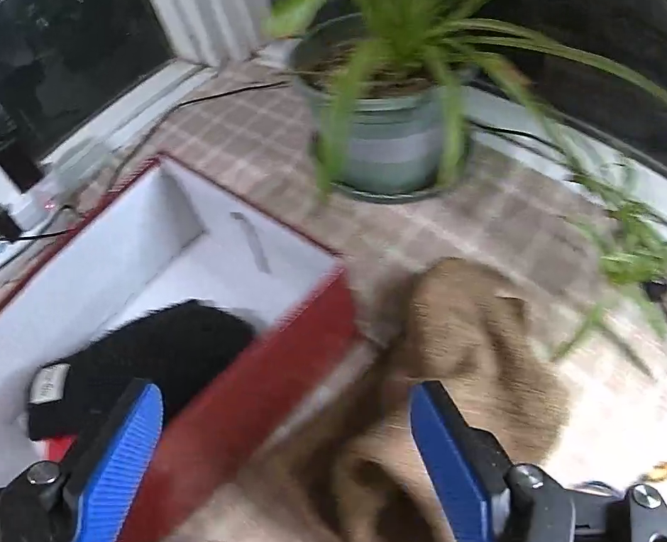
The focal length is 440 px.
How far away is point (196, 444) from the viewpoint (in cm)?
21.1

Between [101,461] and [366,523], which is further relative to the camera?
[366,523]

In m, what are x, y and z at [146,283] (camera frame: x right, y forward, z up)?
(-0.168, 0.371, -0.011)

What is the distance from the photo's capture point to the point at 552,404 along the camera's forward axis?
9.47 inches

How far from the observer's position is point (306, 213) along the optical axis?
39.0 cm

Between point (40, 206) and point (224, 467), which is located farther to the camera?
point (40, 206)

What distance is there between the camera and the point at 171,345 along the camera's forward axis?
27.9 centimetres

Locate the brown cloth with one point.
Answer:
(460, 404)

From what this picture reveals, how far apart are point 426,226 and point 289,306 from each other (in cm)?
13.2

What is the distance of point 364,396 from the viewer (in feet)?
0.946

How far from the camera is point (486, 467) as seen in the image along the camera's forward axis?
0.080 m

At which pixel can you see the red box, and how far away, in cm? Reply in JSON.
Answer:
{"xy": [283, 382], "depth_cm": 25.1}

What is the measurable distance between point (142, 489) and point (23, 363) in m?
0.194

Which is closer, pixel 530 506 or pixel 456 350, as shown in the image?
pixel 530 506

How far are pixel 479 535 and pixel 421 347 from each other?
7.15 inches

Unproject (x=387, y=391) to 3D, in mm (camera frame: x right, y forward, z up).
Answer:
(32, 251, -70)

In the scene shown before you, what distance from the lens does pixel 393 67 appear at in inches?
12.56

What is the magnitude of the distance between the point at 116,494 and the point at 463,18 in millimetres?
345

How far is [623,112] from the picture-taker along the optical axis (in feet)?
1.041
